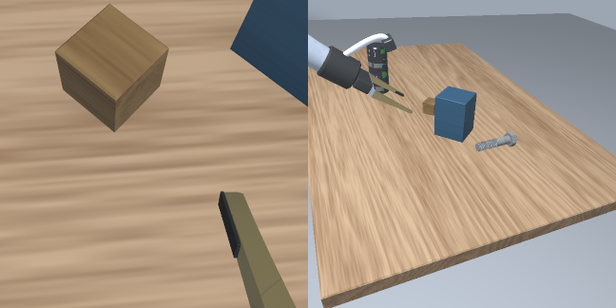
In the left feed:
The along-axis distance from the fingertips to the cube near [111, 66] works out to 0.04m.
